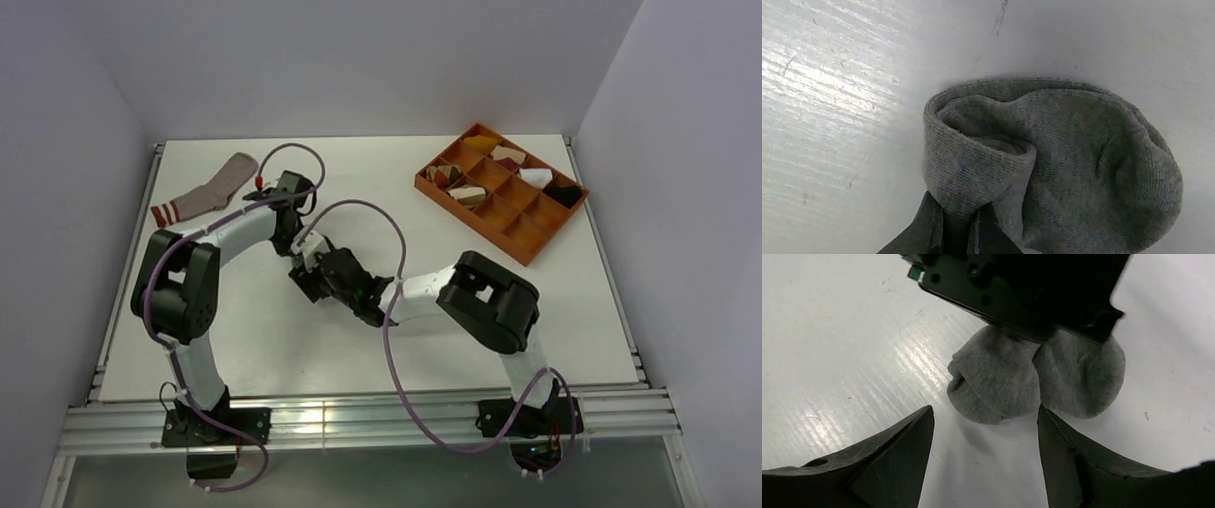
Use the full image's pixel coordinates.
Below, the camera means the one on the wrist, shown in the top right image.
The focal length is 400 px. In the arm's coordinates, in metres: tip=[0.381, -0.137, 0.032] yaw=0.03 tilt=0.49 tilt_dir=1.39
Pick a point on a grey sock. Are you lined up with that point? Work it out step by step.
Grey sock: at (1073, 168)
Going straight down, the gripper lands at: (961, 173)
Gap right in the picture ≈ 0.047 m
Gap up in the picture ≈ 0.006 m
Picture right, in the arm's axes = (cos(yaw), sin(yaw)) = (cos(0.03), sin(0.03)) = (1.000, 0.030)
Picture up, in the arm's axes = (-sin(yaw), cos(yaw)) = (-0.030, 1.000)
Move = gap right * picture right + gap up * picture up = 0.047 * (1.000, 0.030) + 0.006 * (-0.030, 1.000) = (0.047, 0.007) m
Goal = tip + move = (0.381, -0.137) + (0.047, 0.007) = (0.428, -0.130) m
Length of the move = sqrt(0.047^2 + 0.007^2) = 0.048 m
Lined up (within 0.02 m)? 0.048 >= 0.02, so no
